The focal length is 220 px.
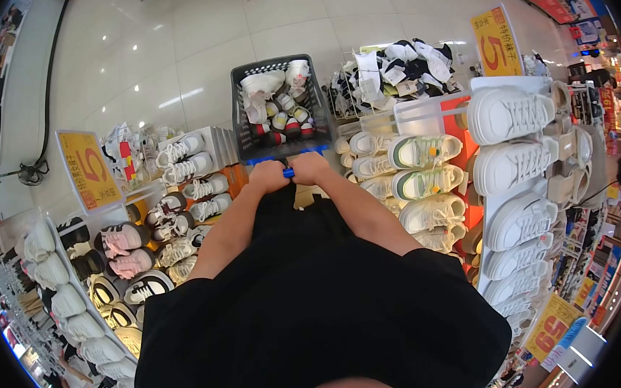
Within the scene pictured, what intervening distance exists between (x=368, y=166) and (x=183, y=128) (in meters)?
1.20

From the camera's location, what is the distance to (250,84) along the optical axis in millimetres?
899

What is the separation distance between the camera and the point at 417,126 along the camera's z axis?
61.9 centimetres

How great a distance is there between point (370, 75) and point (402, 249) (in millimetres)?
637

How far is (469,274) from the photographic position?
25.83 inches

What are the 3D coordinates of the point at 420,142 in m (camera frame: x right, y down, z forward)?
(0.308, -0.136, 0.555)

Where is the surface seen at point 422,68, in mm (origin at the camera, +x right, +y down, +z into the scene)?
(496, -535, 773)

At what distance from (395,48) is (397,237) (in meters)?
0.81

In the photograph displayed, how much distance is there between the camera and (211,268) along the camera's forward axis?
30.1 centimetres

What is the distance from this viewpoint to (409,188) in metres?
0.59

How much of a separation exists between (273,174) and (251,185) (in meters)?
0.08

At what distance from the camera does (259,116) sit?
1028 mm

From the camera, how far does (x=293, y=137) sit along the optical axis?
1.16m

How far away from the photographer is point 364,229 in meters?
0.40

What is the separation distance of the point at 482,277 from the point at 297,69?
1013 millimetres

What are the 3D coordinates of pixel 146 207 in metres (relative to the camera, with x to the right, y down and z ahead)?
(-0.752, 0.080, 0.824)

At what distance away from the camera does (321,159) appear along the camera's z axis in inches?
24.02
